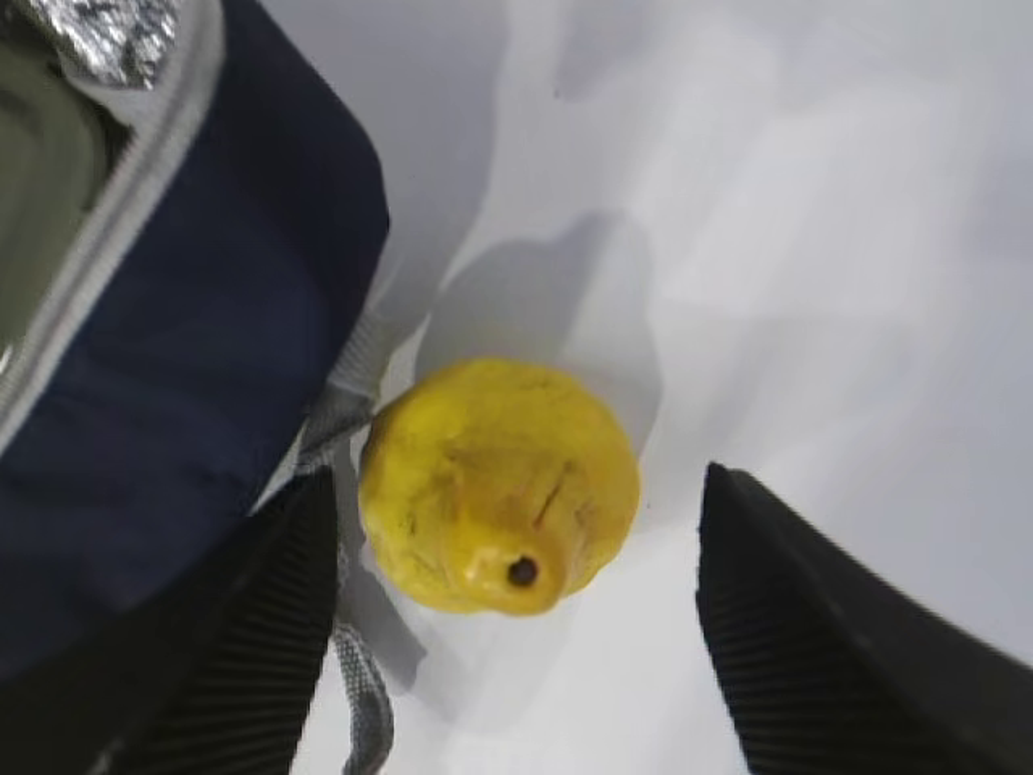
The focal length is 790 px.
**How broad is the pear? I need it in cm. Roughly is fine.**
Probably around 8 cm.

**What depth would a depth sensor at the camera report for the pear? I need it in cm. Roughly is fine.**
20 cm, roughly.

